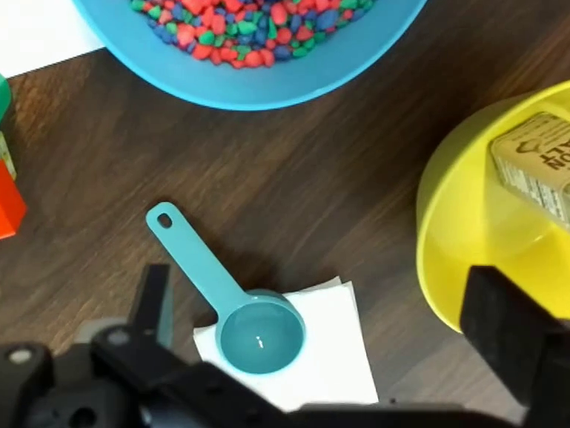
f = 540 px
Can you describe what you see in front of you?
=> I see a teal scoop lying partly on a white napkin or piece of paper, with a blue bowl of small red, blue and green pieces above it. On the right is a yellow bowl with a small box inside, and some red and green items peek in at the left edge. Black parts of my gripper show along the bottom.
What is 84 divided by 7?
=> 84 divided by 7 is 12.
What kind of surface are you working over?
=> I'm working over a dark brown surface with a wood grain look.
Say which is more distant from the camera: the surface at (187, 203) or the blue bowl at pixel (255, 93).
=> the surface at (187, 203)
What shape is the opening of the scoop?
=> The opening of the scoop is round.
